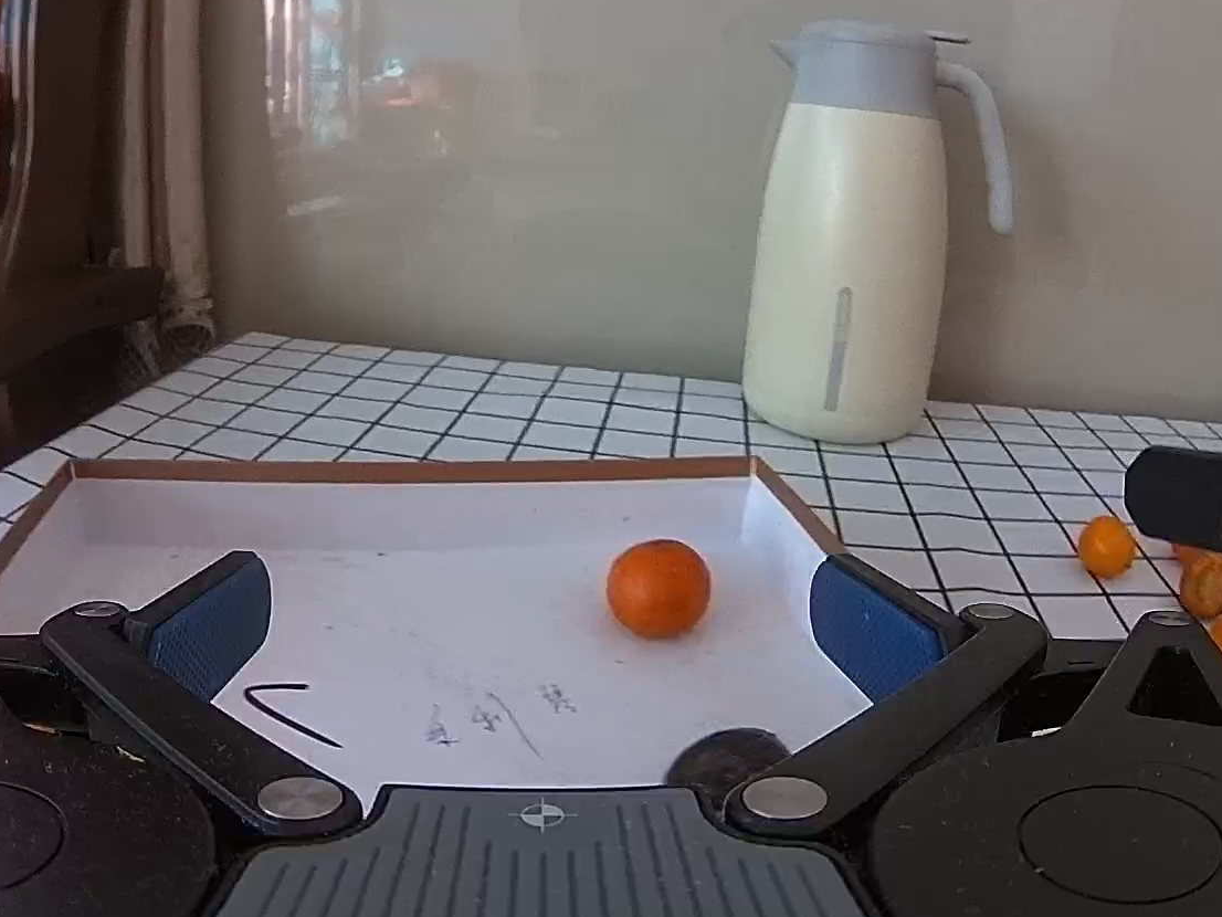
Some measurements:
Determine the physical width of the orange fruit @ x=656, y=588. 41 millimeters
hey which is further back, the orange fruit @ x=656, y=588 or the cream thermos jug the cream thermos jug
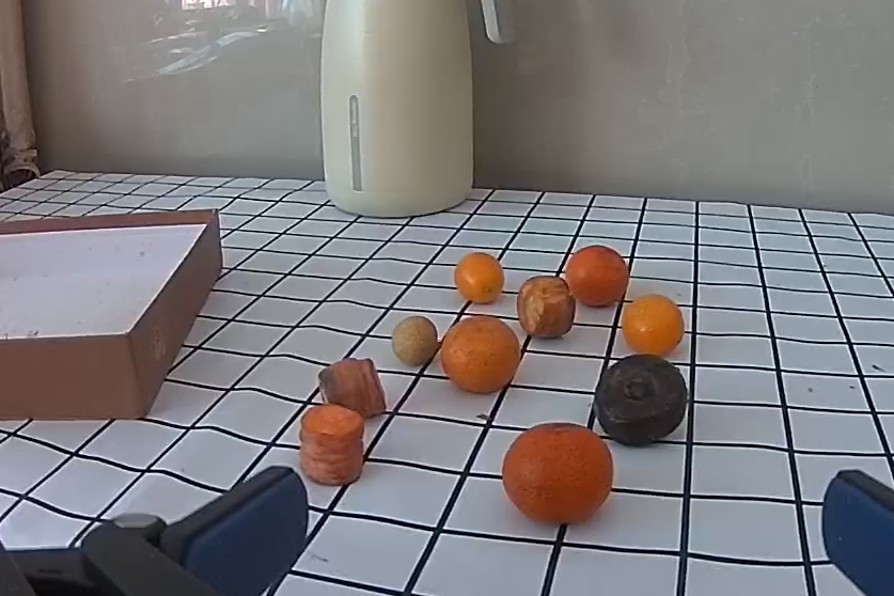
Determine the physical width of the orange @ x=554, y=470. 42 millimeters
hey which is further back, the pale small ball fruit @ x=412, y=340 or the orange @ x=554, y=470 the pale small ball fruit
